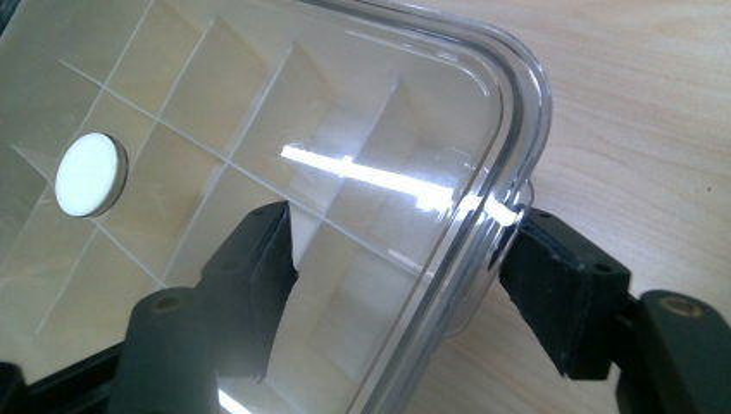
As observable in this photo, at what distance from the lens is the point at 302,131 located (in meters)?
0.200

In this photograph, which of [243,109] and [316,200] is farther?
[243,109]

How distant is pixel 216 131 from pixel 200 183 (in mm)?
37

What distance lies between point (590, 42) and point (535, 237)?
140 millimetres

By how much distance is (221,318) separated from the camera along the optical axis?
0.228 feet

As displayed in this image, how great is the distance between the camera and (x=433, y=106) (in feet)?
0.499

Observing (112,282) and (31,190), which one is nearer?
(112,282)

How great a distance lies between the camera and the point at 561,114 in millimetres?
170

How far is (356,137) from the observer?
0.656ft

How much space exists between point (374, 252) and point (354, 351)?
48 millimetres

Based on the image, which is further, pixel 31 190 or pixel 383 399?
pixel 31 190

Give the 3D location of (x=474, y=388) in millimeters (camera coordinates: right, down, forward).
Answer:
(48, 78, 160)

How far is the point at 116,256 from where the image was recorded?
0.665ft

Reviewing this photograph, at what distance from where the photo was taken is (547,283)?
7.9 centimetres

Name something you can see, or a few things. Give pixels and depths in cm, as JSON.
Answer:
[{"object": "lid", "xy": [507, 111], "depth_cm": 10.0}]

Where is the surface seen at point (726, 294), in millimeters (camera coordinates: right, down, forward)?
(134, 32, 137)

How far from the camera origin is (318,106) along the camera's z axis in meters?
0.201

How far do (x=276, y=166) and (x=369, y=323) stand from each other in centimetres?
9.2
